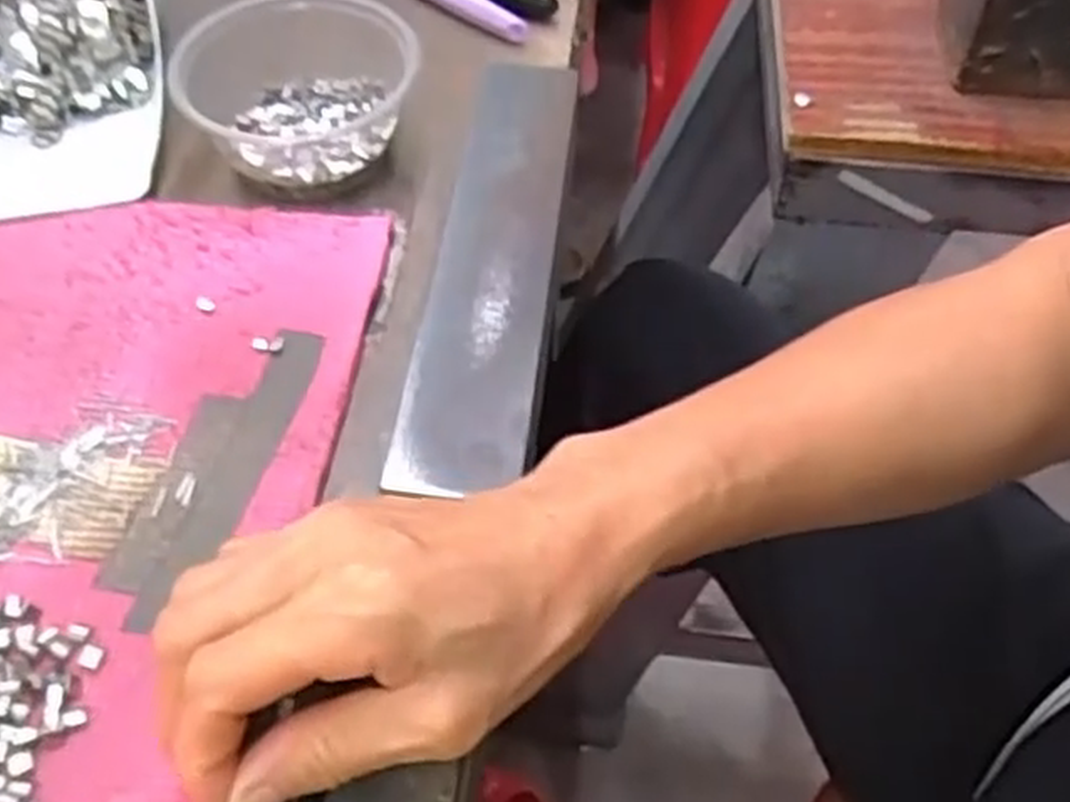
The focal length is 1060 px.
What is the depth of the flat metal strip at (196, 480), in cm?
37.7
